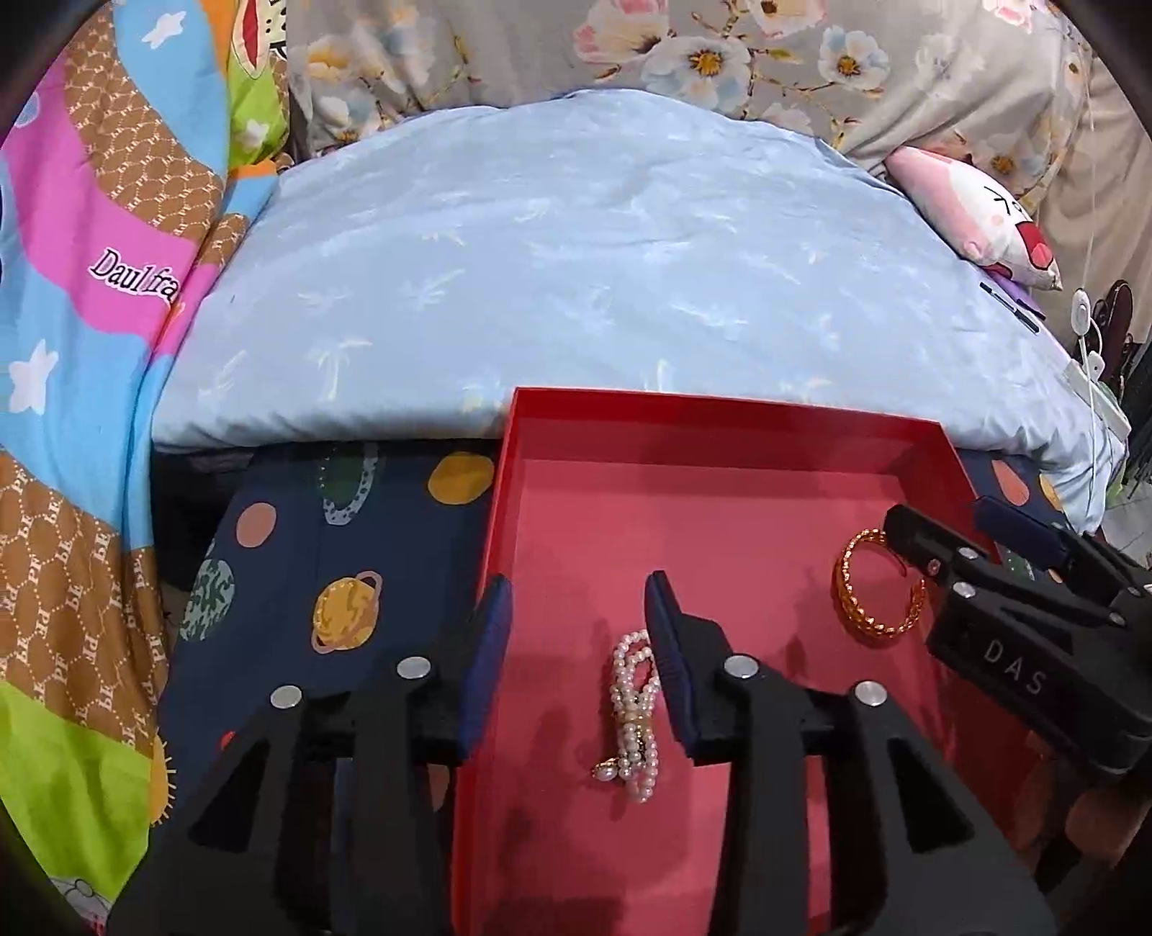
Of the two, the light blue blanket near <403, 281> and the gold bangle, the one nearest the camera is the gold bangle.
